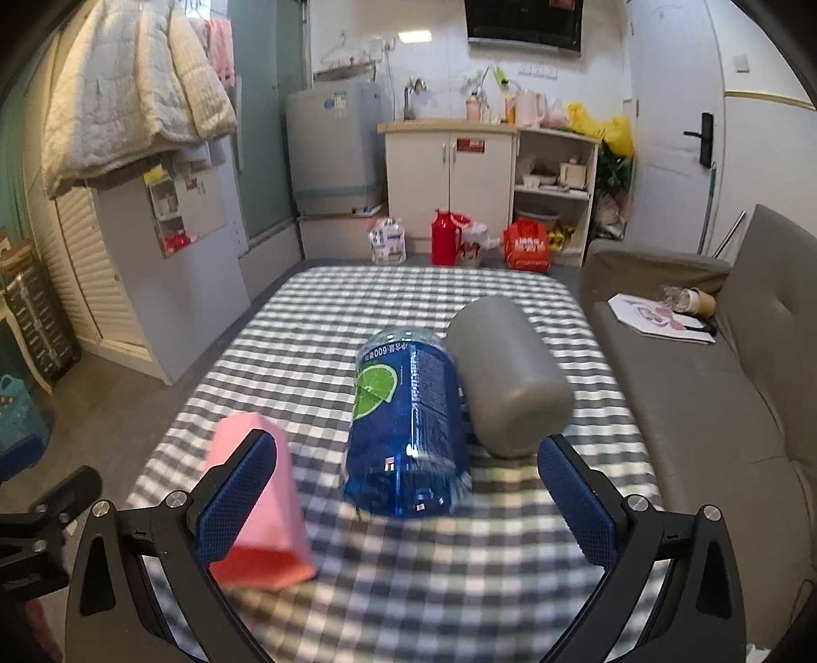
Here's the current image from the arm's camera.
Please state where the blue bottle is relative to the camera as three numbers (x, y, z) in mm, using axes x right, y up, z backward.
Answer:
-1, -50, -135
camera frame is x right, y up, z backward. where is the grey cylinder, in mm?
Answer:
61, -27, -168
